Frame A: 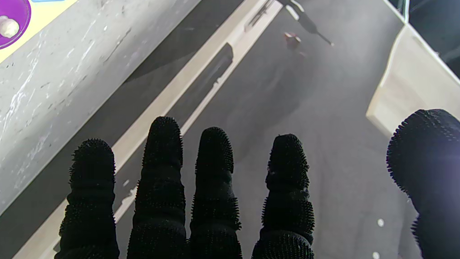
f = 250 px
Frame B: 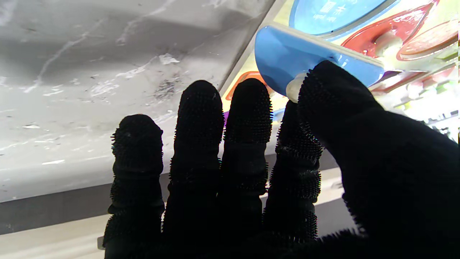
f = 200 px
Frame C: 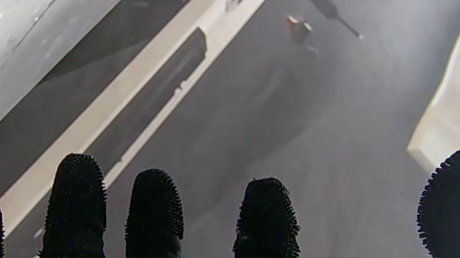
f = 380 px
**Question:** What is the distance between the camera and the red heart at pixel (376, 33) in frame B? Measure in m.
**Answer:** I'd estimate 0.113 metres.

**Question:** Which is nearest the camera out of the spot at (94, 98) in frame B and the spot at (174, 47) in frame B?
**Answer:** The spot at (174, 47) in frame B, I think.

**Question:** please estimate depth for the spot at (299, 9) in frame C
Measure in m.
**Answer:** 0.820 metres, roughly.

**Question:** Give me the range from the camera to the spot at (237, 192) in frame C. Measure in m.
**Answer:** That's 0.631 metres.

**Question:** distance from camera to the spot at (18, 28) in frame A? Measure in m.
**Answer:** Roughly 0.172 metres.

